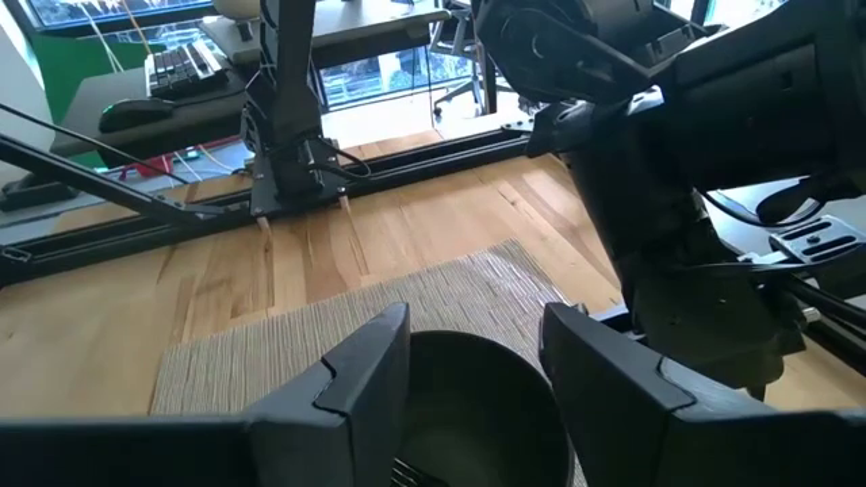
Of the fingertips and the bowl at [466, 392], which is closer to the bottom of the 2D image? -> the bowl at [466, 392]
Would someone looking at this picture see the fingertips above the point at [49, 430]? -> yes
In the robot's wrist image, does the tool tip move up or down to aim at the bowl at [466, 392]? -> down
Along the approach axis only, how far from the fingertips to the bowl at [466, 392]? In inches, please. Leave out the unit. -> 5.4
